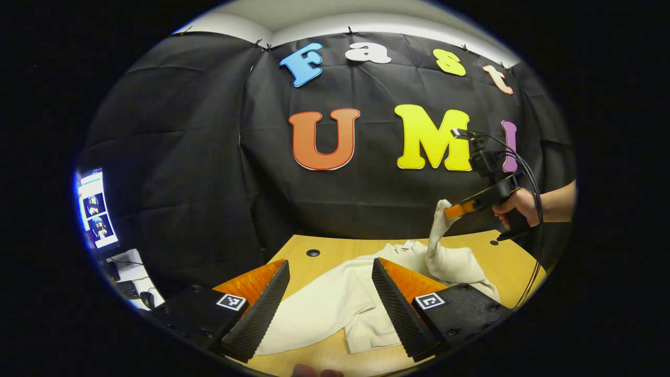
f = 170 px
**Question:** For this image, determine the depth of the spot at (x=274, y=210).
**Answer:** 79 cm

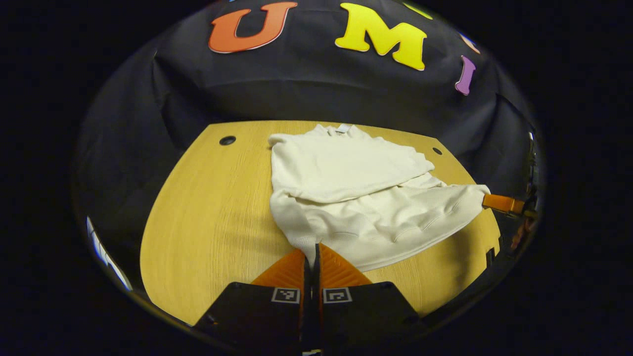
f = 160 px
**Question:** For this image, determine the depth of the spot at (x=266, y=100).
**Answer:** 46 cm

